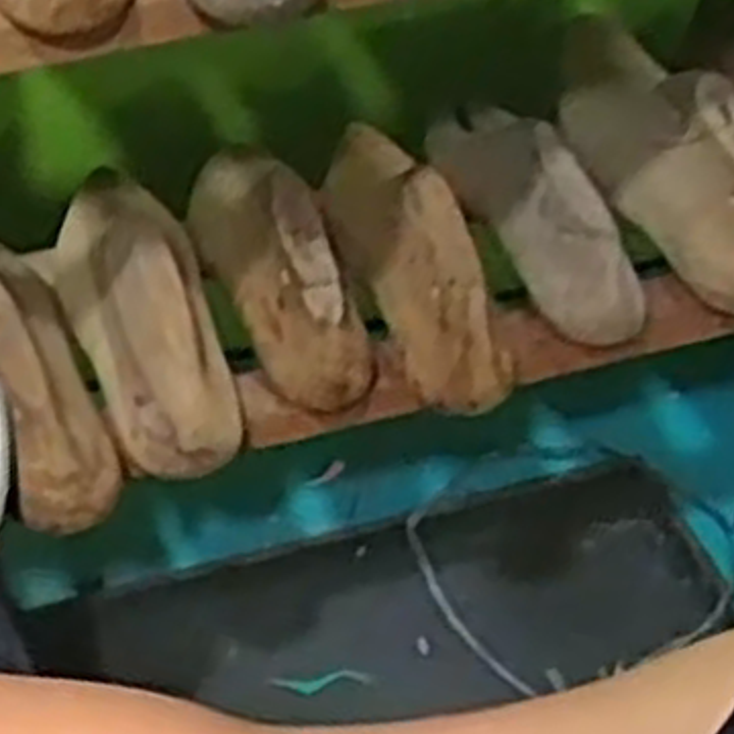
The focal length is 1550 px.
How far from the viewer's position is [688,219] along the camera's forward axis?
82.6 centimetres

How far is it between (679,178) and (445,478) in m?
0.31

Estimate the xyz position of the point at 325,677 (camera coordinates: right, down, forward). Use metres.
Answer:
(-0.026, 0.190, 0.941)

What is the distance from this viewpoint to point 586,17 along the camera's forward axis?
1.00m

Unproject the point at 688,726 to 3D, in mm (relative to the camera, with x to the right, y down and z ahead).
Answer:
(66, 74, 322)

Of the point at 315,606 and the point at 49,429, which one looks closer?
the point at 49,429

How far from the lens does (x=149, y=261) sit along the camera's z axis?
2.492 feet

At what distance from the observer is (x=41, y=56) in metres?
0.62

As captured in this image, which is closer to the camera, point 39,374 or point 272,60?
point 39,374

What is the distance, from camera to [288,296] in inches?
30.28

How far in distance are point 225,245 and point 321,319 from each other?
0.372 feet

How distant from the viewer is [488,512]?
103.6cm

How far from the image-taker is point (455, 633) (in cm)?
96.1

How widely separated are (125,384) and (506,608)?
1.087 feet

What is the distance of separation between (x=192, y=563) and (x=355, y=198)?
0.29 metres

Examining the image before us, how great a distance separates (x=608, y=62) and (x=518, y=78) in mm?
61

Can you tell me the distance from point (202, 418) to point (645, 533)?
0.41 m

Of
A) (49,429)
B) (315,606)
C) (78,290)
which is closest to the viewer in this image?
(49,429)

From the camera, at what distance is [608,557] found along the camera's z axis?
1.01m

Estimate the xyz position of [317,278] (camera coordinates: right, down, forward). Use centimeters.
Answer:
(-2.5, -4.3, 75.6)

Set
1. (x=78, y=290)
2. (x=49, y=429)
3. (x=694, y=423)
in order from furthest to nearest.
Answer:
(x=694, y=423), (x=78, y=290), (x=49, y=429)

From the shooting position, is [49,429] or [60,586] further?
[60,586]

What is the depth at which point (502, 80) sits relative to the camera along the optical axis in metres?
1.07
